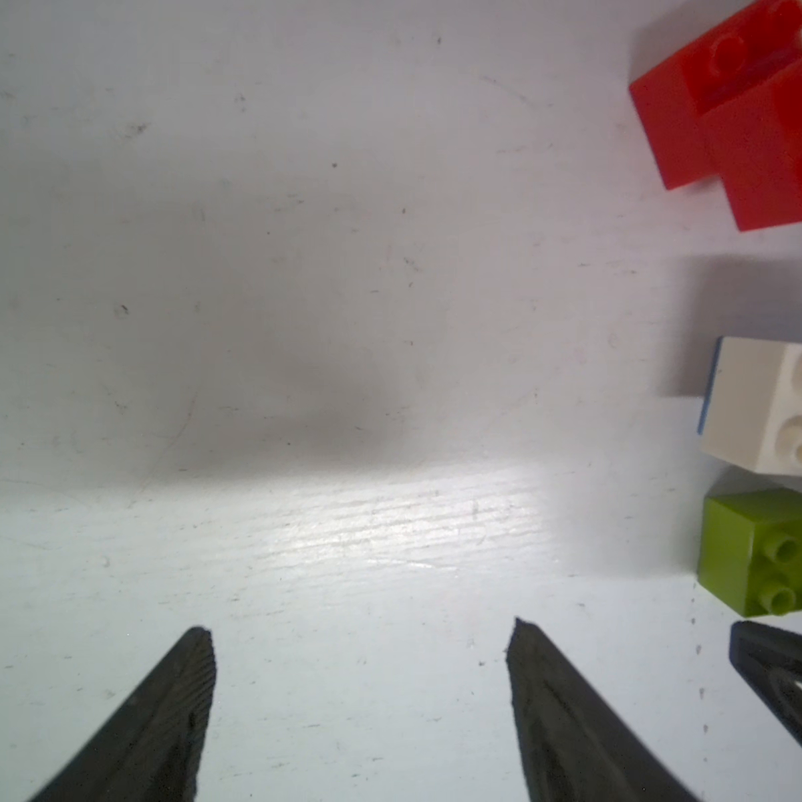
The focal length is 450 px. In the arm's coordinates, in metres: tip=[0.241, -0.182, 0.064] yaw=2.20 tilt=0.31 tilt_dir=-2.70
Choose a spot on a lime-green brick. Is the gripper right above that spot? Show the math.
Lime-green brick: at (775, 541)
Where the gripper would land: (356, 527)
Error right in the image ≈ 0.128 m
Error up in the image ≈ 0.001 m
Image right, in the arm's axes = (cos(yaw), sin(yaw)) = (cos(2.20), sin(2.20)) = (-0.589, 0.808)
Image up, in the arm's axes = (-sin(yaw), cos(yaw)) = (-0.808, -0.589)
Move = error right * image right + error up * image up = 0.128 * (-0.589, 0.808) + 0.001 * (-0.808, -0.589) = (-0.076, 0.103) m
Goal = tip + move = (0.241, -0.182) + (-0.076, 0.103) = (0.165, -0.079) m
Distance to move = sqrt((-0.076)^2 + 0.103^2) = 0.128 m
Lined up (within 0.02 m)? 0.128 >= 0.02, so no
